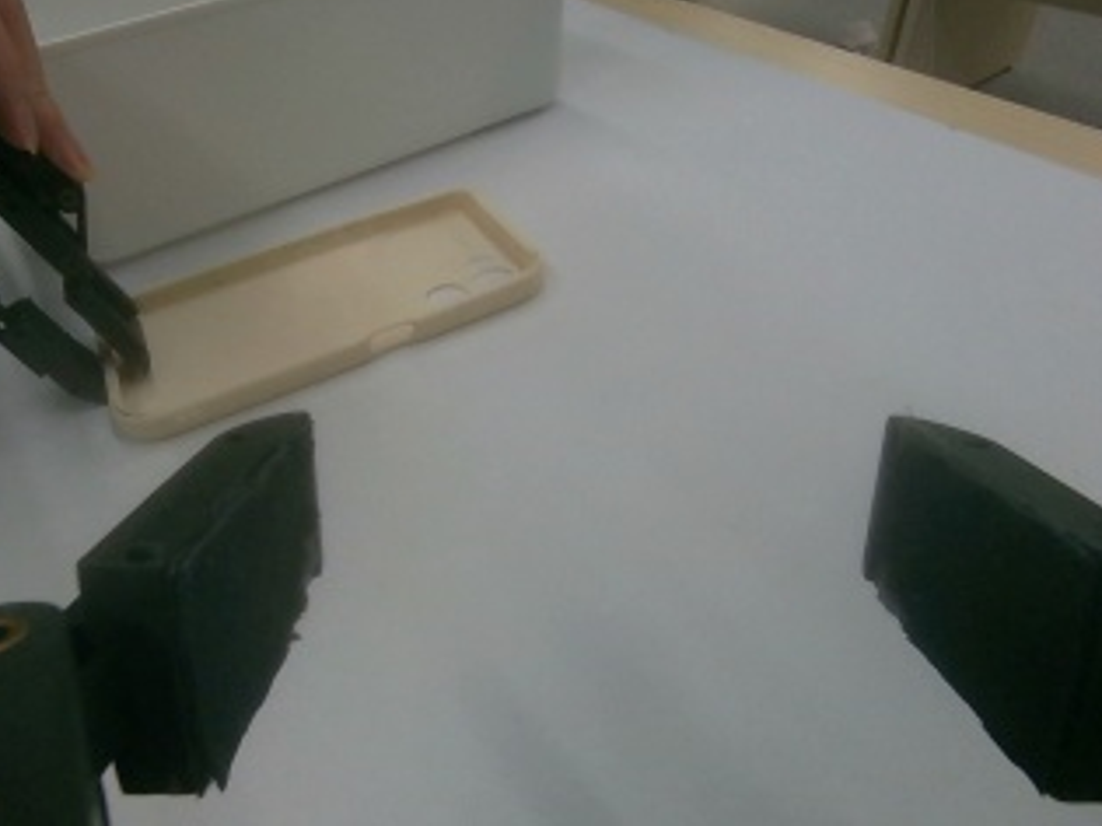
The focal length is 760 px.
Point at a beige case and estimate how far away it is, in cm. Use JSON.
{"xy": [299, 309], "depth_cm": 30.5}
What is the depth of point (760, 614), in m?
0.199
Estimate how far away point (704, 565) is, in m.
0.211
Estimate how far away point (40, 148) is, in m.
0.229
